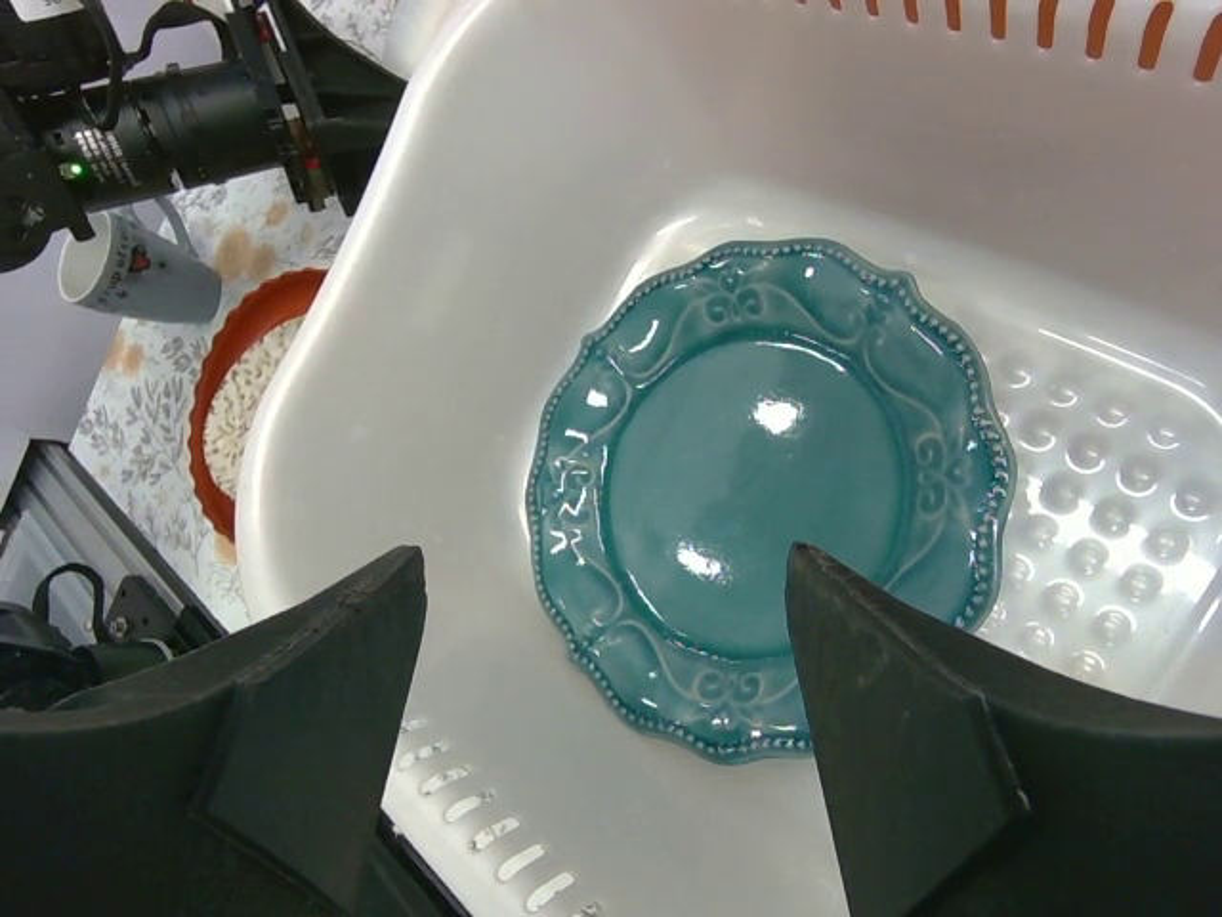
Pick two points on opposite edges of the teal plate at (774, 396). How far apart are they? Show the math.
Real span ≈ 19.7 cm
Edges: (566, 634), (967, 338)
Span in the image = √((967 - 566)² + (634 - 338)²) = 498 px
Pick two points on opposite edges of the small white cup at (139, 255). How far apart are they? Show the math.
Real span ≈ 6.7 cm
Edges: (139, 220), (139, 318)
Span in the image = 318 - 220 = 98 px
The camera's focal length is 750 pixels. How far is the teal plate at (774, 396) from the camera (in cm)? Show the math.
Distance from the camera = focal length · real span / span in the image = 750 · 19.7 / 498 = 29.7 cm
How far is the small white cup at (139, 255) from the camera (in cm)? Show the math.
Distance from the camera = focal length · real span / span in the image = 750 · 6.7 / 98 = 51.3 cm
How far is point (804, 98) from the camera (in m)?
0.27
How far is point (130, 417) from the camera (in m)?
0.62
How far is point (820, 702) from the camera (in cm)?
12.5
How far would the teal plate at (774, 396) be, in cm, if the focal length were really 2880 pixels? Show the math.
Distance from the camera = focal length · real span / span in the image = 2880 · 19.7 / 498 = 113.9 cm
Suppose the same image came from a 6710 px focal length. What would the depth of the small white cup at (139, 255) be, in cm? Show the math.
Distance from the camera = focal length · real span / span in the image = 6710 · 6.7 / 98 = 458.7 cm
